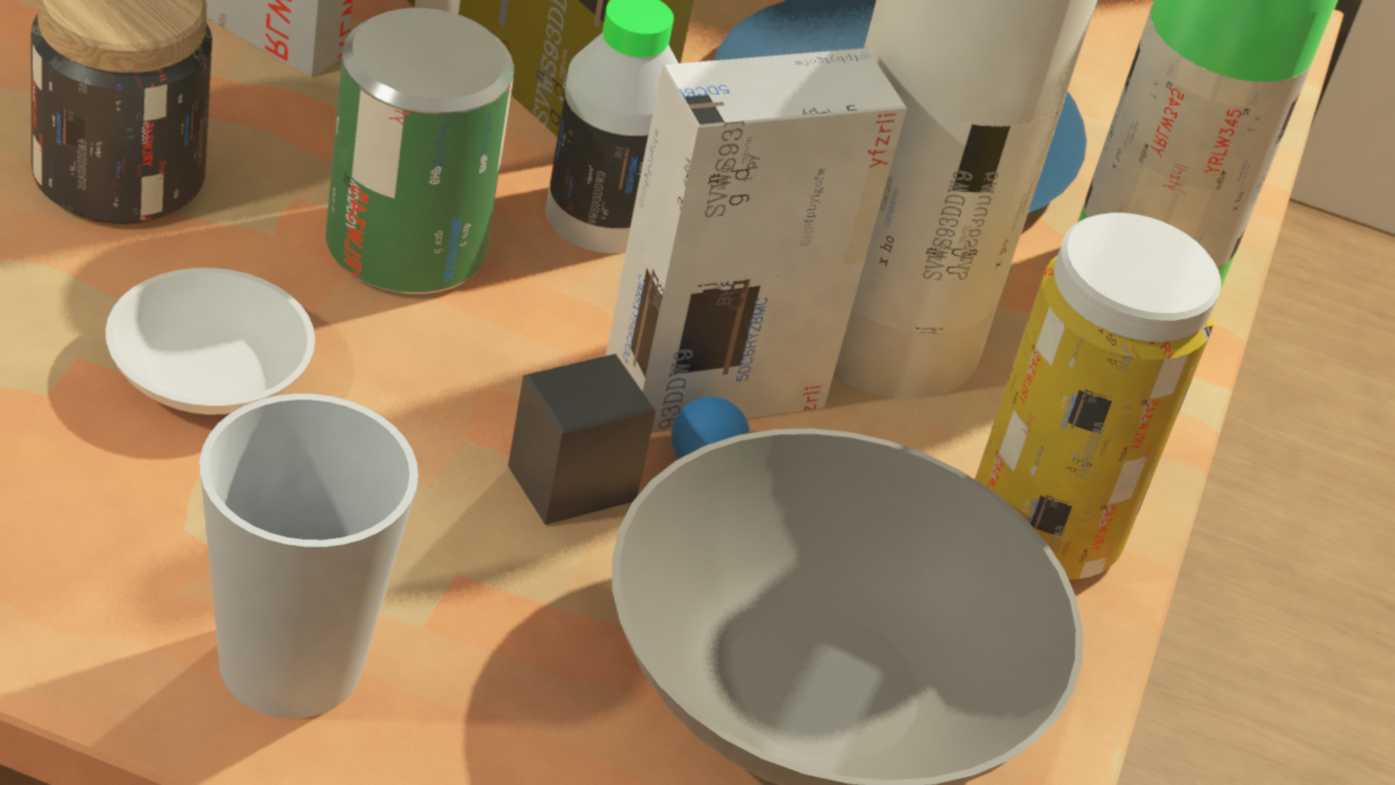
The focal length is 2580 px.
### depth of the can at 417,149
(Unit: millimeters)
1102

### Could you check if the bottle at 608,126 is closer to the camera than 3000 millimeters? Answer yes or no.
Yes.

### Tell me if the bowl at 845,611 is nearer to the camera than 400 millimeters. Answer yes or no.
No.

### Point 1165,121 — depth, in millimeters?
1158

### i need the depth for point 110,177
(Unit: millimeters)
1138

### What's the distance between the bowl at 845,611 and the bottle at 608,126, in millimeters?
253

